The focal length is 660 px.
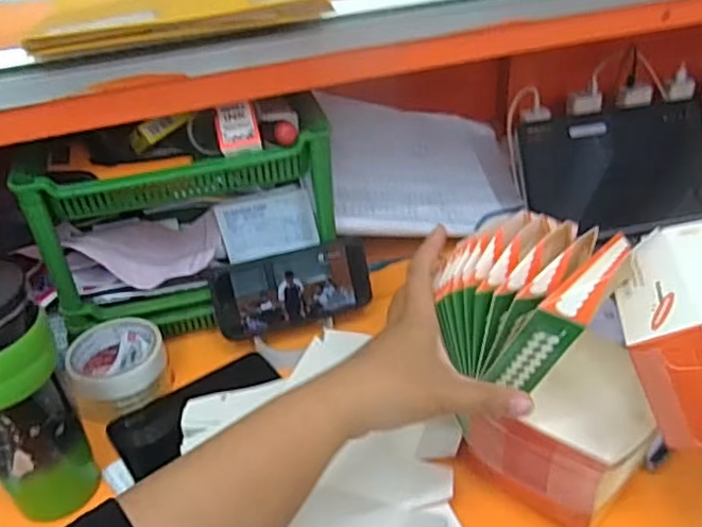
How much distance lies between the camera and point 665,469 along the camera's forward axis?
21.51 inches

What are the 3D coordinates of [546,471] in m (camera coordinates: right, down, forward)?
(0.141, 0.150, 0.474)

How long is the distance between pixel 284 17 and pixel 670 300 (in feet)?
1.183

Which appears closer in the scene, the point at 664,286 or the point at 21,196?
the point at 664,286

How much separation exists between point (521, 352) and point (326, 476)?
0.687 feet

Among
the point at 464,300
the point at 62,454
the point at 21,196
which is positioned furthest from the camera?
the point at 21,196

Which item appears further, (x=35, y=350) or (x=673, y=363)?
(x=35, y=350)

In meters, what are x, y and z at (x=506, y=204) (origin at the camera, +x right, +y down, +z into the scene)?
(0.206, -0.078, 0.871)

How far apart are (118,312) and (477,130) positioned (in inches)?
21.47

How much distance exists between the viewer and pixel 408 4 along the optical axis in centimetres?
61.6

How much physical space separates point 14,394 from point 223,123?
30.0 cm

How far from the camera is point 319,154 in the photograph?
0.651 meters

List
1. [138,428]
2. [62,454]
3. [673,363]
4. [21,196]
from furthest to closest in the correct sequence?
[138,428] > [21,196] > [62,454] > [673,363]

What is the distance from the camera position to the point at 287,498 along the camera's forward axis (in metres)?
0.373

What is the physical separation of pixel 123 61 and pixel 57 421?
30.0 cm

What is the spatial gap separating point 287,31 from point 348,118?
0.969ft

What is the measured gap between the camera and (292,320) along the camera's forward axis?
70.4 cm

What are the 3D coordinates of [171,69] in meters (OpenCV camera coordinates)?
(-0.154, -0.166, 0.570)

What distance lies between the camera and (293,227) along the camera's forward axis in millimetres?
748

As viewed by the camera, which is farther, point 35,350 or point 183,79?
point 183,79

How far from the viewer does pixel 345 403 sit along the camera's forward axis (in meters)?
0.398

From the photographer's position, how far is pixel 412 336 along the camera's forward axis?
44.0 cm

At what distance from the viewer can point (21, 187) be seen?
23.17 inches
